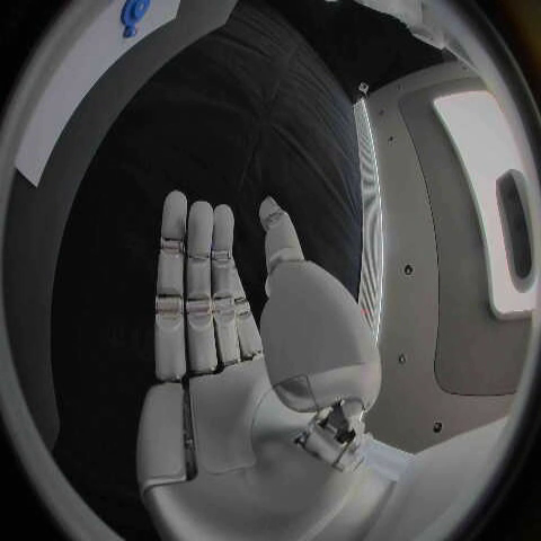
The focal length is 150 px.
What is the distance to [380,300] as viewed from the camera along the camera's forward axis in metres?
1.229

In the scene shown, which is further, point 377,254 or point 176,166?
point 377,254

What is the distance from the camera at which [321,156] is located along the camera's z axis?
1000mm

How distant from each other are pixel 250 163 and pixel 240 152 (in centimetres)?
7.0

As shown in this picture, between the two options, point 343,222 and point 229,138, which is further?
point 343,222

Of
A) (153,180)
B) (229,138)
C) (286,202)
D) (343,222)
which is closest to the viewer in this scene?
(153,180)

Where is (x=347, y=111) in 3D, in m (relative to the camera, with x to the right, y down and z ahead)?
(0.986, -1.545, 1.308)

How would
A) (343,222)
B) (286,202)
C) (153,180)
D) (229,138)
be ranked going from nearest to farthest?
(153,180), (229,138), (286,202), (343,222)

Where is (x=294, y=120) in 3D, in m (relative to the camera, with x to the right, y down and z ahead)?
(0.201, -0.850, 0.871)

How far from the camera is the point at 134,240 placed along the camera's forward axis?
1.439 feet

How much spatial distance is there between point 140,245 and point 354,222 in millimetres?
1498

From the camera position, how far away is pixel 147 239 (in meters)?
0.466

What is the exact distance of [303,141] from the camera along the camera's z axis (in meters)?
0.908

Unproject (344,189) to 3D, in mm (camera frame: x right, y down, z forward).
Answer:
(667, -550, 1139)

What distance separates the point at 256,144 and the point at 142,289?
76.6cm

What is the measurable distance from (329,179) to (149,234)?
117.9cm

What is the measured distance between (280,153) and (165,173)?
2.068 feet

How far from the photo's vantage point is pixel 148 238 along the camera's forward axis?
46.8 centimetres

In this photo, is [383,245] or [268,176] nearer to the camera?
[268,176]

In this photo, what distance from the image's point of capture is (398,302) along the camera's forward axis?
1.109m

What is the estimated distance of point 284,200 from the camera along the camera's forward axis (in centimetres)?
82.7

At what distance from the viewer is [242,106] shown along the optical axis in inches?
26.39

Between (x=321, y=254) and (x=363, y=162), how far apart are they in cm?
115.9
